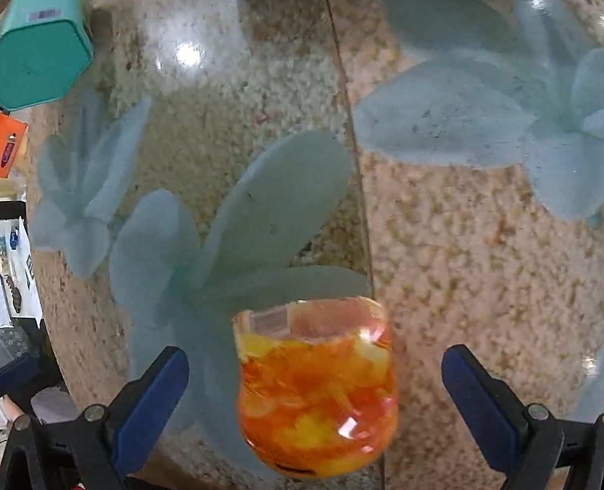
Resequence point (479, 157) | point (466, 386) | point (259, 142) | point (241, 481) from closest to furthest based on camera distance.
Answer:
1. point (466, 386)
2. point (479, 157)
3. point (259, 142)
4. point (241, 481)

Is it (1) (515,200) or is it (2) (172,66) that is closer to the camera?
(1) (515,200)

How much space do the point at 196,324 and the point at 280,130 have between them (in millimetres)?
102

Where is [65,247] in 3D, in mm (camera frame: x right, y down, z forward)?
(-177, -1, 176)

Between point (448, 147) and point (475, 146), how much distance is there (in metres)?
0.012

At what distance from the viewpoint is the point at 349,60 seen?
11.2 centimetres

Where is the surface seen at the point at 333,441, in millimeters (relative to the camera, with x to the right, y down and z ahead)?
(9, 62, 80)

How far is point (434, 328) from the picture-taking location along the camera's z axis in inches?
4.52

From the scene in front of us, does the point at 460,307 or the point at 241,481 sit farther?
the point at 241,481

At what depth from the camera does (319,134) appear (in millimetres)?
119

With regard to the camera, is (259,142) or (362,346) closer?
(362,346)

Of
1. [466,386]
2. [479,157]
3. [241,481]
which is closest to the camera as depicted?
[466,386]

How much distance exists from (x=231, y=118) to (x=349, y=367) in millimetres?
116

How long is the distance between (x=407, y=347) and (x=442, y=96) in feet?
0.352

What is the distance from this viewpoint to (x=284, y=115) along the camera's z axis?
0.122 meters

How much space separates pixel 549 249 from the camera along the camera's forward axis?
0.097 m

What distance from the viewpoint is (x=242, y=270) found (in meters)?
0.135

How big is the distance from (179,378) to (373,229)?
9.4 centimetres

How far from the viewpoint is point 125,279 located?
6.18 inches

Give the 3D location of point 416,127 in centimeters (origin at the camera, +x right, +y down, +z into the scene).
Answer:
(4.5, -4.8, 10.9)

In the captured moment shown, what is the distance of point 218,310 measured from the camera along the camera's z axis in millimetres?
140

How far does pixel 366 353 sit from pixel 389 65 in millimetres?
114

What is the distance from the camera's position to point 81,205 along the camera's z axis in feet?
0.542
